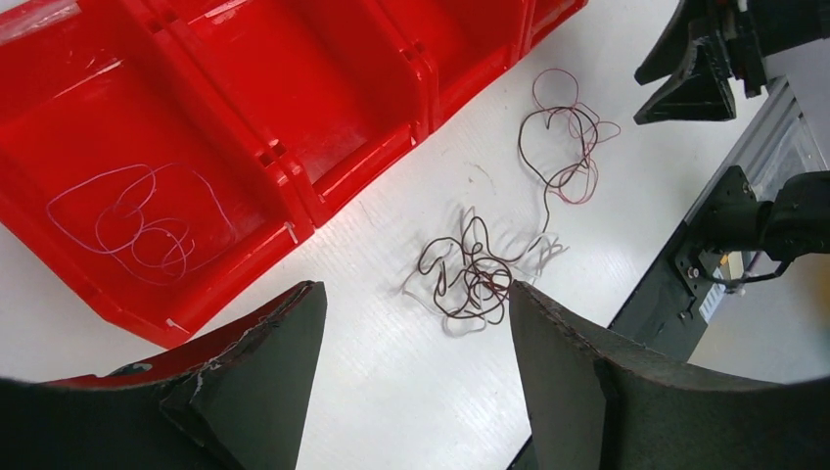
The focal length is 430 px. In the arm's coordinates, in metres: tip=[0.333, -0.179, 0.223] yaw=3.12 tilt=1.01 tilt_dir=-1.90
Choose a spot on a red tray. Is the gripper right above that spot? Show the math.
Red tray: at (206, 117)
Where the gripper would land: (307, 277)
Error right in the picture ≈ -0.074 m
Error up in the picture ≈ 0.099 m
Picture right, in the arm's axes = (cos(yaw), sin(yaw)) = (cos(3.12), sin(3.12)) = (-1.000, 0.022)
Picture up, in the arm's axes = (-sin(yaw), cos(yaw)) = (-0.022, -1.000)
Move = error right * picture right + error up * picture up = -0.074 * (-1.000, 0.022) + 0.099 * (-0.022, -1.000) = (0.072, -0.101) m
New position = tip + move = (0.333, -0.179) + (0.072, -0.101) = (0.405, -0.280) m
Length of the move = sqrt(0.072^2 + (-0.101)^2) = 0.124 m
Lined up (within 0.02 m)? 0.124 >= 0.02, so no
